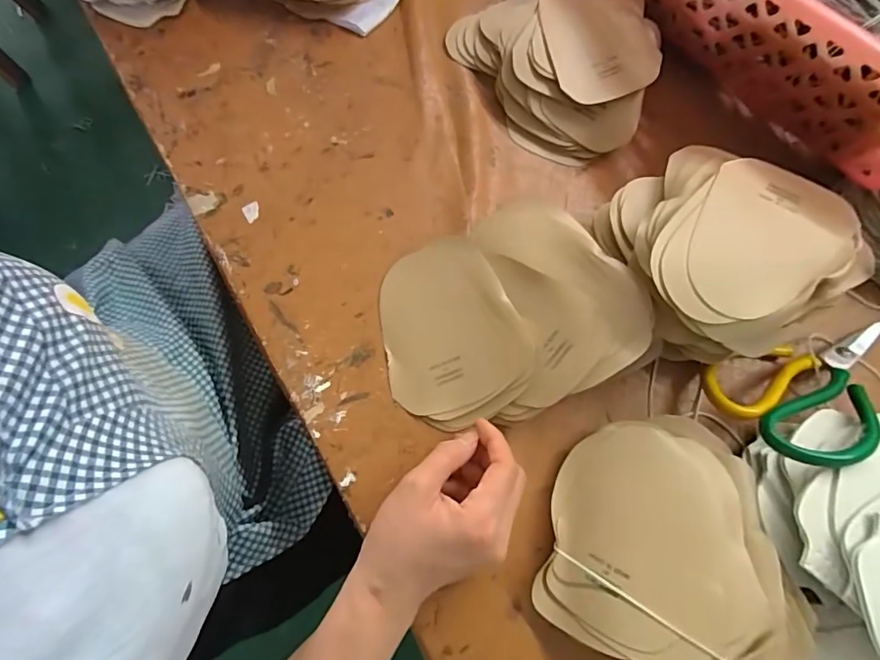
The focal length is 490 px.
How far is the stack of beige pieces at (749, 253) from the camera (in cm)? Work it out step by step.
Edge pixels: (656, 331), (851, 205)
True span: about 17.8 cm
Span in the image = sqrt((851 - 656)^2 + (331 - 205)^2) = 232 px
Depth = focal length * true span / span in the image = 490 * 17.8 / 232 = 37.6 cm
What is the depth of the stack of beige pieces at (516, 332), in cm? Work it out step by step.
Edge pixels: (392, 399), (640, 282)
True span: about 21.8 cm
Span in the image = sqrt((640 - 392)^2 + (399 - 282)^2) = 274 px
Depth = focal length * true span / span in the image = 490 * 21.8 / 274 = 39.0 cm
